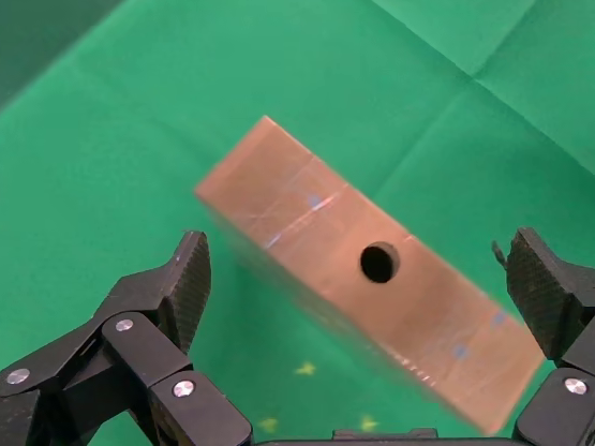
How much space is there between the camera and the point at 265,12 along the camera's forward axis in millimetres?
483

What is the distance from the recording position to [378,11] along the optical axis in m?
0.498

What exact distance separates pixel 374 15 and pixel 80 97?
1.012ft

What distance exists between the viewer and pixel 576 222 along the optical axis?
0.487 m

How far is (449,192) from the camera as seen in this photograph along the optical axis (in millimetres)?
477

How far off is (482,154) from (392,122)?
104 millimetres

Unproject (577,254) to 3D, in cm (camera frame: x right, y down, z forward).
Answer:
(30.1, 3.4, 48.1)

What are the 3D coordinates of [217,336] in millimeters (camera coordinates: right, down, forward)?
(-73, 104, 436)

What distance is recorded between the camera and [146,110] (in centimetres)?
45.5

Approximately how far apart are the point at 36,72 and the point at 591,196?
0.580 metres

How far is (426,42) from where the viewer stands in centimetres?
49.9

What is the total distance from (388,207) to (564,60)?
280 mm

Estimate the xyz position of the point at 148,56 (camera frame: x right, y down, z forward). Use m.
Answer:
(-0.144, -0.163, 0.462)

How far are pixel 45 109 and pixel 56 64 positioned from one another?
0.148 ft

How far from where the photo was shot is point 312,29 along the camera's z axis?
19.11 inches

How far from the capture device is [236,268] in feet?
1.460

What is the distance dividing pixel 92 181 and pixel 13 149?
0.245 feet

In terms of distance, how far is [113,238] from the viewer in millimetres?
437
